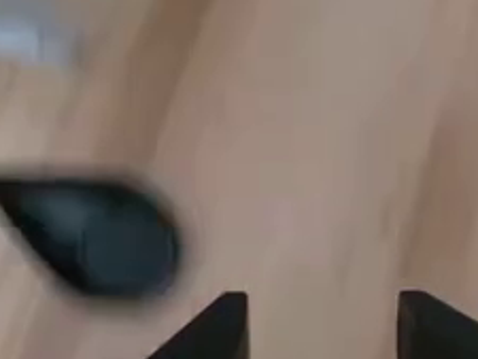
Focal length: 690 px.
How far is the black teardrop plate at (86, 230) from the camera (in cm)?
27.2
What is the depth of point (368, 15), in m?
0.280
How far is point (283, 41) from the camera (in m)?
0.288
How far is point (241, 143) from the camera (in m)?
0.279
